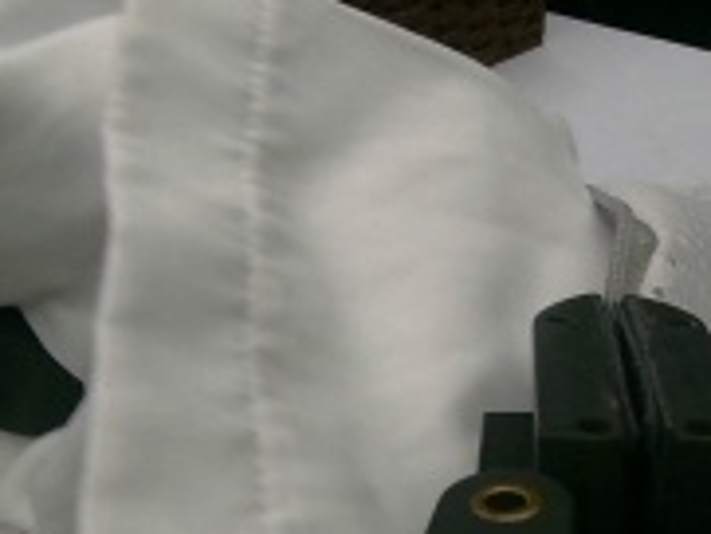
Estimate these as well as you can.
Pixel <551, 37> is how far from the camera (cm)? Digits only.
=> 51.6
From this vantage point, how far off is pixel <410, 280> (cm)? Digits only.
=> 16.0
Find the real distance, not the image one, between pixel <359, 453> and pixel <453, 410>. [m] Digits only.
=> 0.017
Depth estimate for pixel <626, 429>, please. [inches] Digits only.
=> 3.2
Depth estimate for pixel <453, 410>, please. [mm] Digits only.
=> 141
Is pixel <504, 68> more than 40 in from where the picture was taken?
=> no
